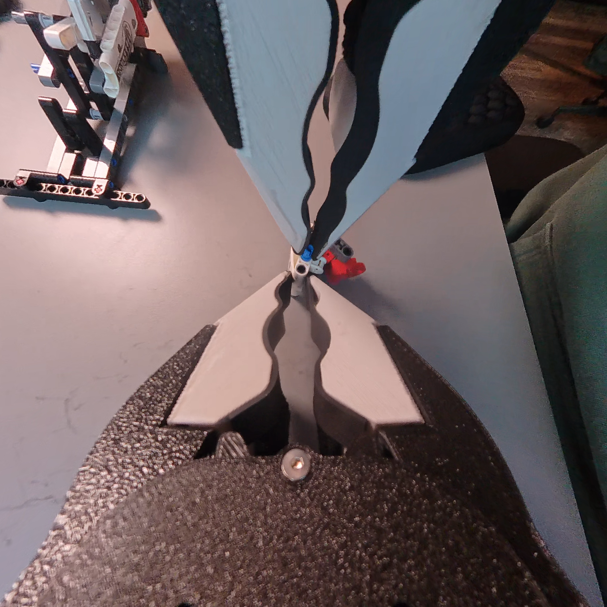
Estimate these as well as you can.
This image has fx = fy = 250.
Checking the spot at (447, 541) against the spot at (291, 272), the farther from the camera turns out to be the spot at (291, 272).
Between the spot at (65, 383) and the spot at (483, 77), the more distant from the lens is the spot at (65, 383).
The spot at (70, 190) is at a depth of 17.1 cm.
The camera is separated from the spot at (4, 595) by 11.2 cm.
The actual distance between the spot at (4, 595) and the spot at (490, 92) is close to 45.8 cm.
